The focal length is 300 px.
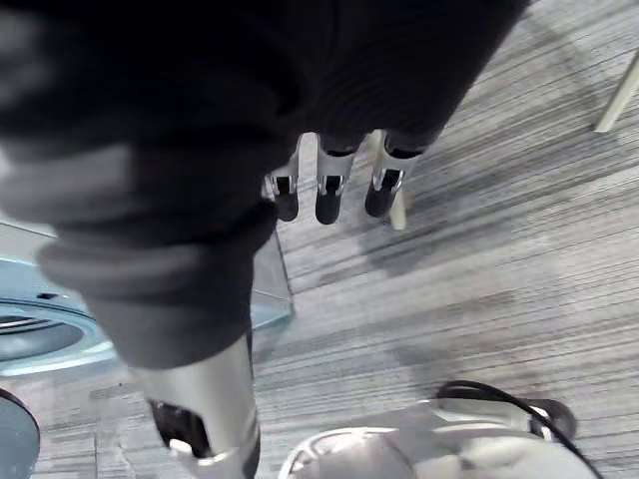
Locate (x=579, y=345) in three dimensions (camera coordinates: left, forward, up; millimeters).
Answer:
(-387, 436, -136)

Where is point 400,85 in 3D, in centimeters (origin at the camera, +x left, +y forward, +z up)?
(-2.0, 6.6, 3.6)

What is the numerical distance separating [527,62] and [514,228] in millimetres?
281

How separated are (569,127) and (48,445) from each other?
1435 millimetres

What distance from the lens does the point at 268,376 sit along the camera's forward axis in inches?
24.12

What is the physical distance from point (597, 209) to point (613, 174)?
0.186ft

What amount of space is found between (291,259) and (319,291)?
9.0cm

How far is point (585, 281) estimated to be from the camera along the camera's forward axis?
44.3 centimetres

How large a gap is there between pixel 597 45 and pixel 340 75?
0.672m

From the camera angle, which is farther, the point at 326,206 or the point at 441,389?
the point at 441,389

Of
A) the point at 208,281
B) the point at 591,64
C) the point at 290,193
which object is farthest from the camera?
the point at 591,64

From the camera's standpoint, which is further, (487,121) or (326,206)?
(487,121)

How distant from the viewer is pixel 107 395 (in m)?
0.784

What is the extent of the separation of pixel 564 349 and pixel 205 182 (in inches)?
22.56

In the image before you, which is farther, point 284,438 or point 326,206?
point 284,438

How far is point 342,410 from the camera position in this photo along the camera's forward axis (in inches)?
21.58

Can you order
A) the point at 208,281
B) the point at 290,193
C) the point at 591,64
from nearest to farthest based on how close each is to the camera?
the point at 208,281
the point at 290,193
the point at 591,64

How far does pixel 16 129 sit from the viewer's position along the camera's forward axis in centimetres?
4.1

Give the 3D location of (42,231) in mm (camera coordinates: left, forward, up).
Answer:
(229, 258, 17)

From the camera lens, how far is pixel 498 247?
49.0 cm

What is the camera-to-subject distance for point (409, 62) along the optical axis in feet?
0.202

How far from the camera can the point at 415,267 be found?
0.534m

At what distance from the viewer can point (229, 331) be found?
0.062 m
